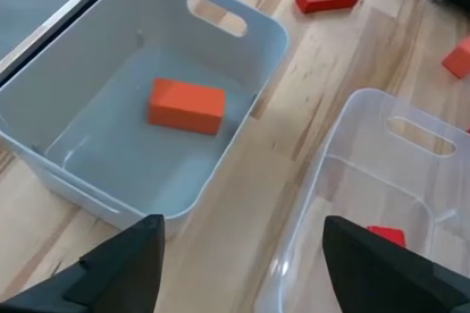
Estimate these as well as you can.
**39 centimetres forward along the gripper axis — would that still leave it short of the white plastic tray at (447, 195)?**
no

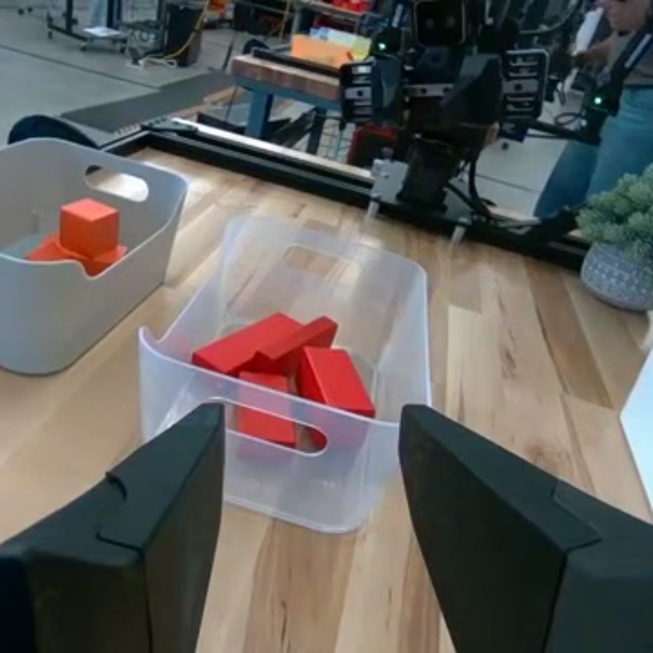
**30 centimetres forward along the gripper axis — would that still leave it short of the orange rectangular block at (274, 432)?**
no

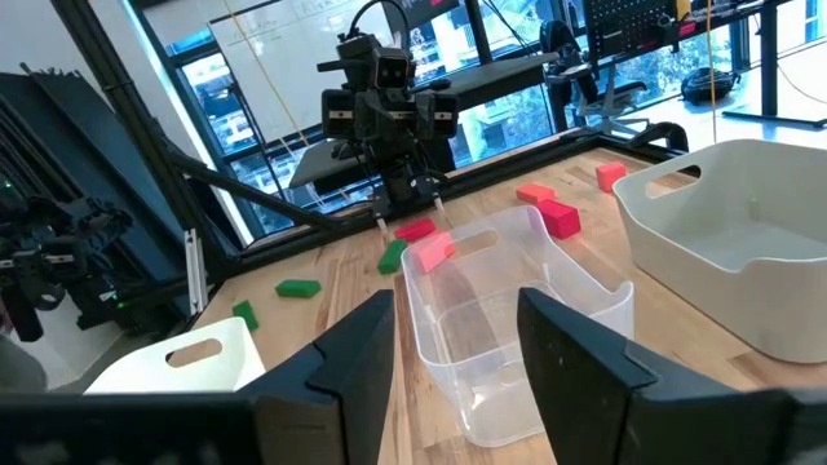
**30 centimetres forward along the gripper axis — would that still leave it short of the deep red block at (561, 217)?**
yes

